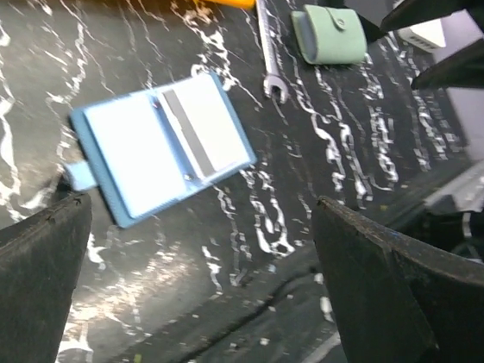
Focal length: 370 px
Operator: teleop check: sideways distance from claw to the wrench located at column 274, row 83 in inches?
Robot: 3.2 inches right
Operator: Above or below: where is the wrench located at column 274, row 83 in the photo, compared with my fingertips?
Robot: above
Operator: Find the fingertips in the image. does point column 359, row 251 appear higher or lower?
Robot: lower
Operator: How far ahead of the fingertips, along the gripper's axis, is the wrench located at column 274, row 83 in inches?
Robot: 10.3 inches
